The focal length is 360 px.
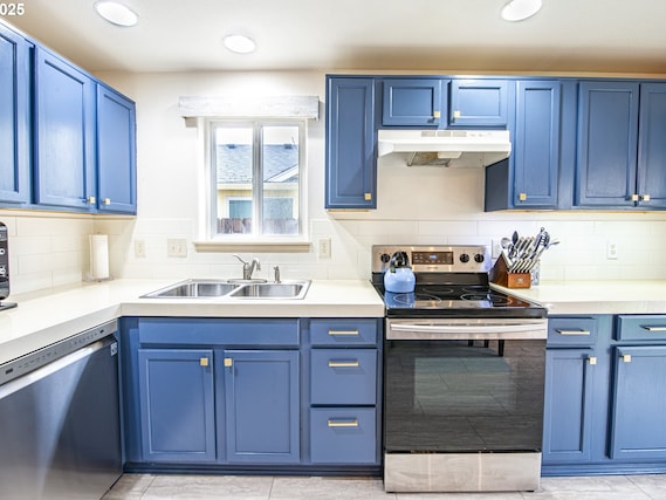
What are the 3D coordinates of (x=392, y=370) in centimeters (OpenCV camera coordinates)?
(28, 57, 167)

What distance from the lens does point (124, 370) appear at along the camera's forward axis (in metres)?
1.76

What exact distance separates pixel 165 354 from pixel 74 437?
0.44m

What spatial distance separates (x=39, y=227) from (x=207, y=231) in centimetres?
88

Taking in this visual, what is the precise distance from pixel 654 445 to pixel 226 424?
2.14 meters

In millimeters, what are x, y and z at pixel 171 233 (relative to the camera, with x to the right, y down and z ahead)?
(-1073, -109, 2428)

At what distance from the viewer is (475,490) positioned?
5.58 feet

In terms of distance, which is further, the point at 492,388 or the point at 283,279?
the point at 283,279

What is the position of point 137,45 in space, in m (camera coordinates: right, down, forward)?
(-1.09, -1.15, 2.05)

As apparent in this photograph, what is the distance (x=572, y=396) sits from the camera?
5.67 ft

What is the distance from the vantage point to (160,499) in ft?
5.58

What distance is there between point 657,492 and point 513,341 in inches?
41.5

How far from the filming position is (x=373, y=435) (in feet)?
5.72

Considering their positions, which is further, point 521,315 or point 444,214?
point 444,214

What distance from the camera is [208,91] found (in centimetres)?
237

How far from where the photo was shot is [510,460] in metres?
1.68

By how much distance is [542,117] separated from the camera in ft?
6.56

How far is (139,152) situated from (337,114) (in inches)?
53.1

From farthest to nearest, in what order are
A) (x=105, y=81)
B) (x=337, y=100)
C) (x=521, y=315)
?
1. (x=105, y=81)
2. (x=337, y=100)
3. (x=521, y=315)

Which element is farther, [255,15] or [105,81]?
[105,81]

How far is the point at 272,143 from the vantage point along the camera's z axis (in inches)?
97.1

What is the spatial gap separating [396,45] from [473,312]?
1514 millimetres

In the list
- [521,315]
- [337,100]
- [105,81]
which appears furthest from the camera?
[105,81]
